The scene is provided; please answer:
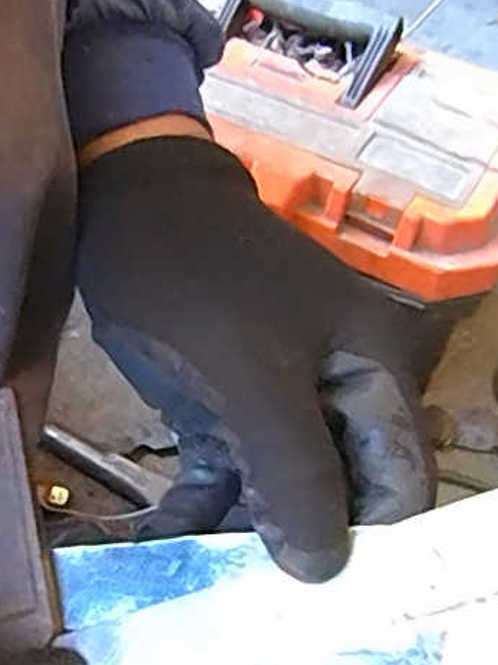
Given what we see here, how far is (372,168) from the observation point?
51.5cm

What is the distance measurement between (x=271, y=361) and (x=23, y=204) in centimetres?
8.6

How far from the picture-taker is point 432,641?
0.22m

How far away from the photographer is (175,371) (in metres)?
0.23

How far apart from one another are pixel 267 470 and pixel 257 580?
42 mm

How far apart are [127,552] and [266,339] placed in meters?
0.09

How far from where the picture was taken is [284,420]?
0.22 metres

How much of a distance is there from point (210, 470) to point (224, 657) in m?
0.07

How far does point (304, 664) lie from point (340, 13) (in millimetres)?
474

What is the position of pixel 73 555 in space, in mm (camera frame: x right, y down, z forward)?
(-59, 74, 263)

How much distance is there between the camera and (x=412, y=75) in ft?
1.88

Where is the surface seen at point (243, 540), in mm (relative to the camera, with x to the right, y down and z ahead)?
(-2, 64, 245)

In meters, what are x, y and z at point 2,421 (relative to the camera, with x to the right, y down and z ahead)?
(-0.088, 0.032, 0.281)

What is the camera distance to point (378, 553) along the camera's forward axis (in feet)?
0.77

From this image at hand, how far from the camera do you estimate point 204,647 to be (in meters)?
0.24

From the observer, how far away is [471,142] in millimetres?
525

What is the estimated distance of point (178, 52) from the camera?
27.6cm

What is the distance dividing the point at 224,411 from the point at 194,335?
0.076 feet
